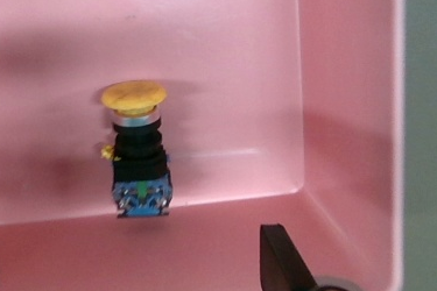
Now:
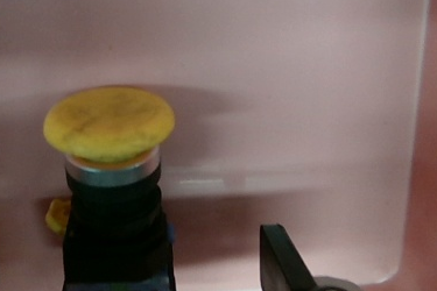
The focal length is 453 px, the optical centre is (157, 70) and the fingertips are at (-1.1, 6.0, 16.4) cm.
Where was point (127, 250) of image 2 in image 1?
[145, 162]
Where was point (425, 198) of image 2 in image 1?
[313, 147]
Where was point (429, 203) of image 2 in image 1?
[315, 149]
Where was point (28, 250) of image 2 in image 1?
[90, 176]
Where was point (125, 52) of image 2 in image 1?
[139, 63]
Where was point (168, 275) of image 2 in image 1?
[167, 178]
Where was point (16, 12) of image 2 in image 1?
[82, 44]
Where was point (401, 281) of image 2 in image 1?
[306, 191]
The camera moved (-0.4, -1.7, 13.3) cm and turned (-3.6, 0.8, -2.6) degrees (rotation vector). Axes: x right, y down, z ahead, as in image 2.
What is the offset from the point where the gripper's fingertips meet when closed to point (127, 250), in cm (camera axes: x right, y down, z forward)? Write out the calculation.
In image 1: (145, 162)
Lens distortion: small
Corrected for the turn = (145, 162) rotated by (3.6, -0.8, 2.6) degrees = (135, 132)
Parallax in y = 132 − 250 = -118 px
Pixels from centre = 132 − 70 = 62 px
Depth = (focal length × move down − pixels from centre × move ahead) / parallax = (453 × (-1.7) − 62 × 13.3) / (-118) = (-770.1 − 824.6) / (-118) = -1594.7 / (-118) = 13.5 cm
Right of the camera = (x − centre x) × depth / focal length = (127 − 157) × 13.5 / 453 = -0.9 cm
Down from the camera = (y − centre y) × depth / focal length = (250 − 70) × 13.5 / 453 = 5.4 cm
From the fingertips = (right, down, depth) − fingertips = (-0.9, 5.4, 13.5) − (-1.1, 6.0, 16.4) = (0.2, -0.6, -2.9) cm
If I closed now, would that point be between the fingertips? maybe
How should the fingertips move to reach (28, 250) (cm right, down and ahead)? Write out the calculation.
In image 1: (90, 176)
Lens distortion: small
Corrected for the turn = (90, 176) rotated by (3.6, -0.8, 2.6) degrees = (80, 143)
Parallax in y = 143 − 250 = -107 px
Pixels from centre = 143 − 70 = 73 px
Depth = (focal length × move down − pixels from centre × move ahead) / parallax = (453 × (-1.7) − 73 × 13.3) / (-107) = (-770.1 − 970.9) / (-107) = -1741 / (-107) = 16.3 cm
Right of the camera = (x − centre x) × depth / focal length = (28 − 157) × 16.3 / 453 = -4.6 cm
Down from the camera = (y − centre y) × depth / focal length = (250 − 70) × 16.3 / 453 = 6.5 cm
From the fingertips = (right, down, depth) − fingertips = (-4.6, 6.5, 16.3) − (-1.1, 6.0, 16.4) = (-3.5, 0.5, -0.1) cm
If I closed now, would that point be between the fingertips? maybe
